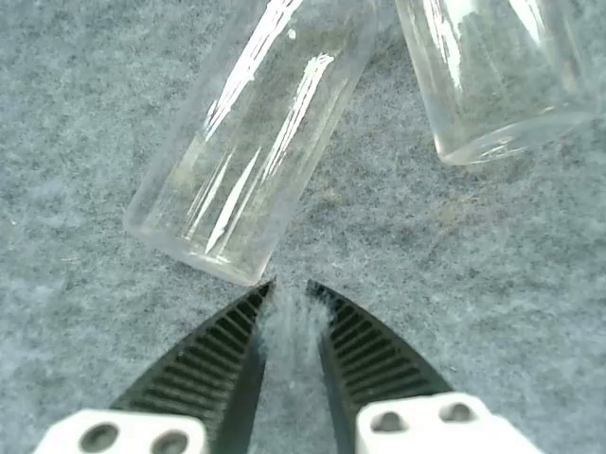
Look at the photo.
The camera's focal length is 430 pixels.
What's the depth to the point at (133, 397)? 0.085 m.
What distance separates the point at (191, 262) from the camera? 0.147 m.
what's the real distance the point at (388, 256) to the point at (150, 212) 0.084 m.
Taking depth into account, what's the distance between the point at (562, 19) and the point at (133, 397)? 0.170 m.
What's the camera's distance to the point at (154, 141)? 0.154 m.
More than 0.08 m between the camera and the point at (150, 212)? Yes.
